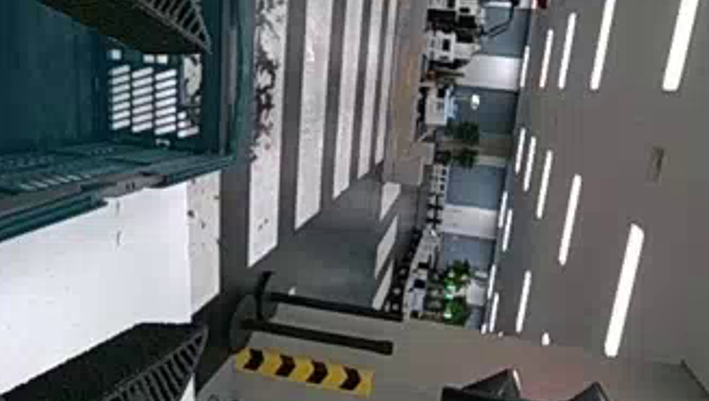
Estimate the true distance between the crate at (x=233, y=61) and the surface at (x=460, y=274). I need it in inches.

433.3 inches

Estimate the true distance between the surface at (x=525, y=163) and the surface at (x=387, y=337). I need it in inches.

349.6 inches

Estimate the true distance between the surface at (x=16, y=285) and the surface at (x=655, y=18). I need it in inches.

201.7 inches

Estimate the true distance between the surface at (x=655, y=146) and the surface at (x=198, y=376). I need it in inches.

146.7 inches

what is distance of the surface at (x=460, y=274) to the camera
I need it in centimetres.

1098.1 centimetres

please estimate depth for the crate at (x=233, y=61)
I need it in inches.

18.1 inches

